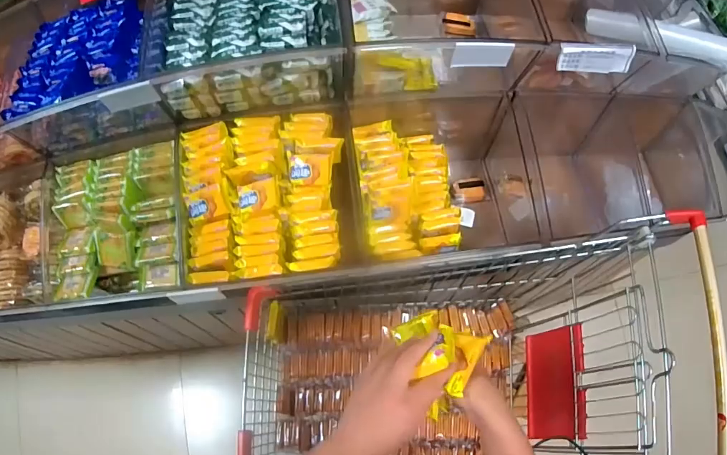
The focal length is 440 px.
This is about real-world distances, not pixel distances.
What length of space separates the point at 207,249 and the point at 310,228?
0.576 ft

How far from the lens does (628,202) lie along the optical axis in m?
0.806

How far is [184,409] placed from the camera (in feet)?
4.170

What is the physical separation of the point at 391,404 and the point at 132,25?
2.422ft

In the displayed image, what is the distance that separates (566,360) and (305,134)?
619mm

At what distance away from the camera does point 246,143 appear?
2.337ft

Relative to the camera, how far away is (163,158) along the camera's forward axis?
725mm

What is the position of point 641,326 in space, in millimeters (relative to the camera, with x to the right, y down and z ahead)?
(438, 149, 582)

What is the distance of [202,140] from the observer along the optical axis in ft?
2.314

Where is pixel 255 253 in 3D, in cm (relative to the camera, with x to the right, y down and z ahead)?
(-17.3, 4.0, 69.0)

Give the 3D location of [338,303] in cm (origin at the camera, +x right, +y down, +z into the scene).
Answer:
(-5.2, 15.4, 89.1)

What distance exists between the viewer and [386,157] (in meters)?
0.758

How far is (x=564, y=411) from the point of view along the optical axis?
0.692 metres

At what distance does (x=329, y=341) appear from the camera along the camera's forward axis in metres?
0.896

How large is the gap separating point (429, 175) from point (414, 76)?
186 millimetres

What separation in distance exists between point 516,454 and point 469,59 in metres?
0.537

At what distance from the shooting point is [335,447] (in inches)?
14.06

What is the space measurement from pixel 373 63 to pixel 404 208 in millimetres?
249
